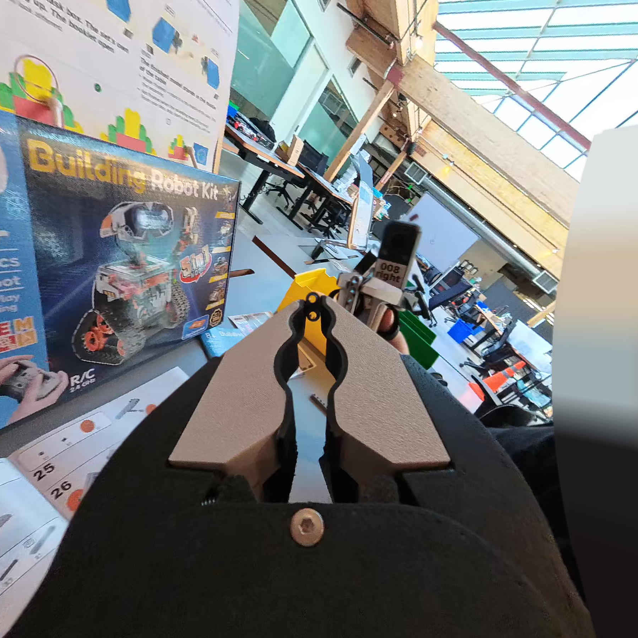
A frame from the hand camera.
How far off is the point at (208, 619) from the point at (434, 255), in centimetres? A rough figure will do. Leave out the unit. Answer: 422
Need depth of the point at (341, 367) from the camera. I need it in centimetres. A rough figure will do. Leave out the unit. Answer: 9
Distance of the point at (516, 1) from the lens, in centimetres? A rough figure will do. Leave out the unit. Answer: 456
